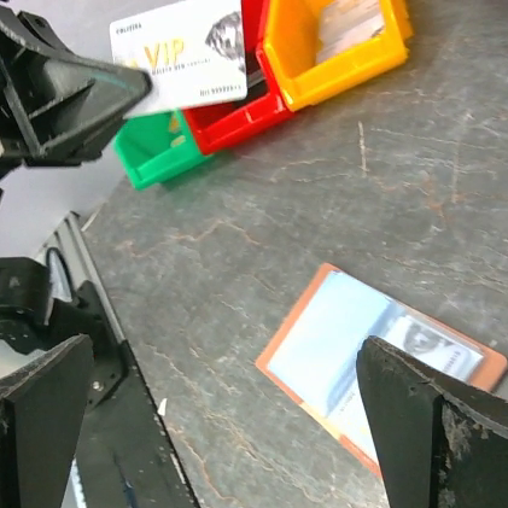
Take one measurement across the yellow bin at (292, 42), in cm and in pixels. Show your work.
True size: about 13.0 cm
Opposite edges: (267, 55), (407, 55)
Apparent size = 407 - 267 = 140 px
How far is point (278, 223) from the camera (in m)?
0.46
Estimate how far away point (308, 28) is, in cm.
52.4
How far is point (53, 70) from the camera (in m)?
0.29
